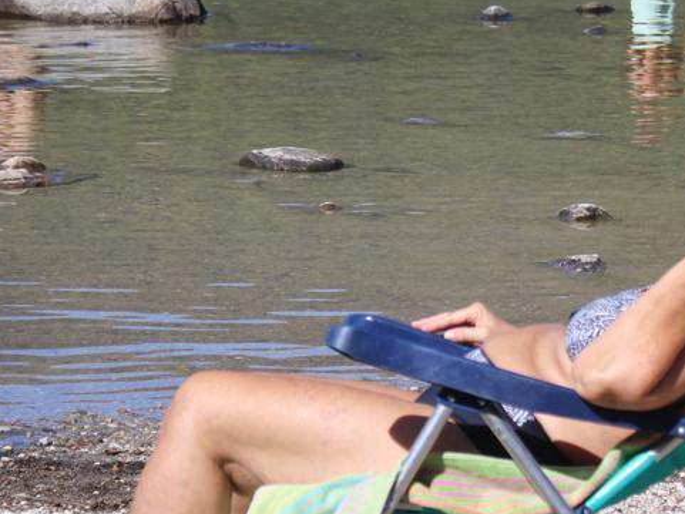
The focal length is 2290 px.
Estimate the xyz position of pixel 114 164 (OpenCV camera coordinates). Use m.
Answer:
(-1.21, -0.49, 12.16)

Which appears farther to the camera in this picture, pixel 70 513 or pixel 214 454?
pixel 70 513

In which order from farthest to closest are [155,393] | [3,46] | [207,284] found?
[3,46], [207,284], [155,393]

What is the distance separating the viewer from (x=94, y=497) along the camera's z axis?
19.6 feet

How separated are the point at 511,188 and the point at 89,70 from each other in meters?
5.39

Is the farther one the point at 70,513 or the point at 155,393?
the point at 155,393

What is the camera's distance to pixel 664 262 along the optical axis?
9793 mm

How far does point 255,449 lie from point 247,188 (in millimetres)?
6995

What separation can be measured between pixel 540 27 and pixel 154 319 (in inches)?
412

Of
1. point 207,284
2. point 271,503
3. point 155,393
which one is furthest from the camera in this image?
point 207,284

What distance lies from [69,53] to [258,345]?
8993 millimetres

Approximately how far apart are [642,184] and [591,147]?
3.86 ft

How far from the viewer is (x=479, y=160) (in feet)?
40.2

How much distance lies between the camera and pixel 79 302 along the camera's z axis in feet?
29.4

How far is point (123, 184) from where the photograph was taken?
11549mm

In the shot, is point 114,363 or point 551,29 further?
point 551,29

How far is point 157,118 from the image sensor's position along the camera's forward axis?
1375 cm

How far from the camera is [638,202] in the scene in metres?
11.1

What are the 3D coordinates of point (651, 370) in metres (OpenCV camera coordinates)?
(0.56, 0.21, 4.18)

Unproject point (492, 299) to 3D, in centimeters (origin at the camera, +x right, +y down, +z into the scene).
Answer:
(59, 17, 905)

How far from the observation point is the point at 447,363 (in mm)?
4147

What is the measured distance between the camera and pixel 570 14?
19.7 meters

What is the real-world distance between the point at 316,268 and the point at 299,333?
3.51ft
